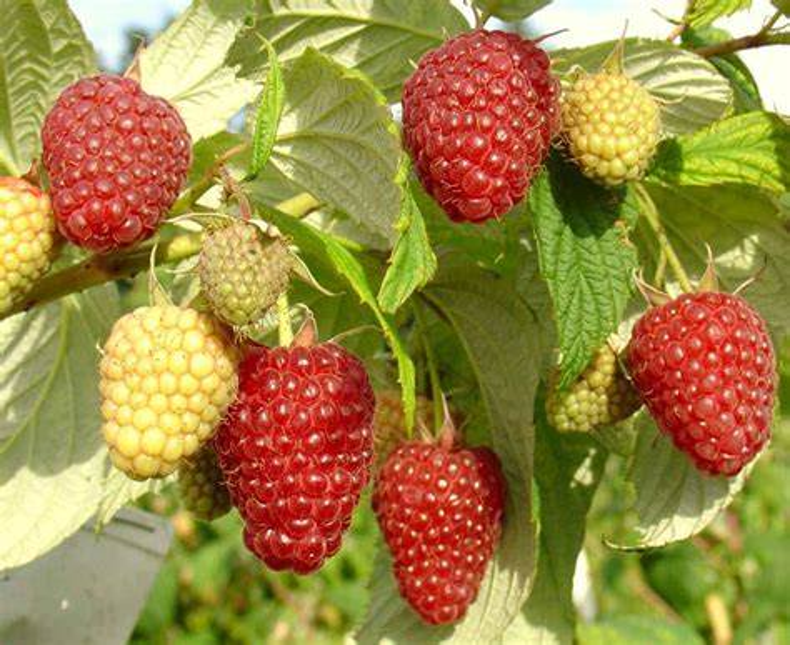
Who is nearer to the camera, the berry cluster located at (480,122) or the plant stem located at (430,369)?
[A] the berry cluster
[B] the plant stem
[A]
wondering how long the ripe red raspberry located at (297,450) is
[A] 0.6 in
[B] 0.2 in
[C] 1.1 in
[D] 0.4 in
[C]
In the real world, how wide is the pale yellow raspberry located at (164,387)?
0.6 in
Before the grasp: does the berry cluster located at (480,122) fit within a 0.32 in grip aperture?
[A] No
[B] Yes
[A]
